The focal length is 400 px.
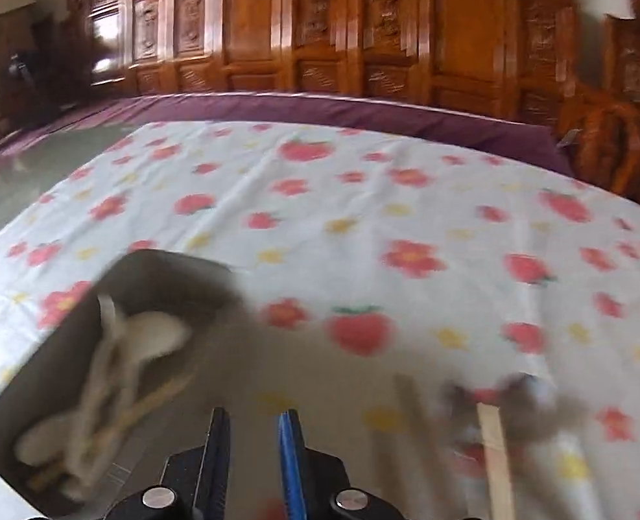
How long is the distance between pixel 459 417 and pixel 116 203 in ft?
1.562

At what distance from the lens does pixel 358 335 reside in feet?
1.001

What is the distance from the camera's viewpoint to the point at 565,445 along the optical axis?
0.736 ft

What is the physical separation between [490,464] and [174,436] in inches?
8.34

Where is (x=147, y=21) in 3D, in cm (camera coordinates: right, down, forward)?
(-63.2, -100.4, 130.1)

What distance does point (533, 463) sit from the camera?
216mm

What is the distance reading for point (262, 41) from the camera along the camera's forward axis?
1.227 m

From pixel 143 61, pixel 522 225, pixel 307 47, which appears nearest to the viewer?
pixel 522 225

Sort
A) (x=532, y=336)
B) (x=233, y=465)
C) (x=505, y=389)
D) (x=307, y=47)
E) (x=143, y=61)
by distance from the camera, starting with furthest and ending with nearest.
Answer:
(x=143, y=61), (x=307, y=47), (x=532, y=336), (x=505, y=389), (x=233, y=465)

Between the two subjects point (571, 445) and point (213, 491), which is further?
point (571, 445)

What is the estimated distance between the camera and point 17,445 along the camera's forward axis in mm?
192

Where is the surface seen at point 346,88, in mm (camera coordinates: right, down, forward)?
(102, -558, 1216)

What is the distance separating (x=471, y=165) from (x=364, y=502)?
561mm

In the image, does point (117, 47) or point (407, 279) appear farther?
point (117, 47)

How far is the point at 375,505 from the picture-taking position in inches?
2.84

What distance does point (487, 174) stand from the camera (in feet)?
1.745

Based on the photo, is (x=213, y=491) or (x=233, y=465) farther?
(x=233, y=465)

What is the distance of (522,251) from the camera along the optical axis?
39.3cm

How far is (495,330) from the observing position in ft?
1.011

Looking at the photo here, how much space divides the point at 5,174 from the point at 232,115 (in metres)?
0.637

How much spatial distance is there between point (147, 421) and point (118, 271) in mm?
125

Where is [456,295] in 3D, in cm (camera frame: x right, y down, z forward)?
(12.2, 2.8, 34.0)

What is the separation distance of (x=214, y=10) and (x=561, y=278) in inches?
55.05
